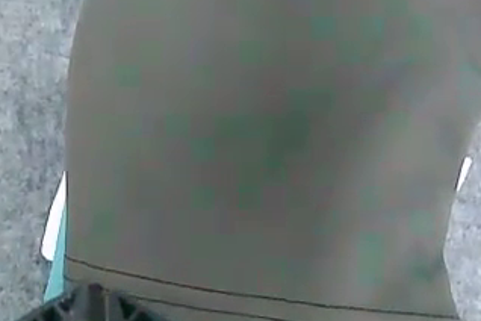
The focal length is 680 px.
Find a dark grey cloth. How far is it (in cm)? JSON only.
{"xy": [285, 52], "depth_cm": 24.2}
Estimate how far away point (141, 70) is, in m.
0.237
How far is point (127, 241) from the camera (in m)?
0.236
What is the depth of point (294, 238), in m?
0.238
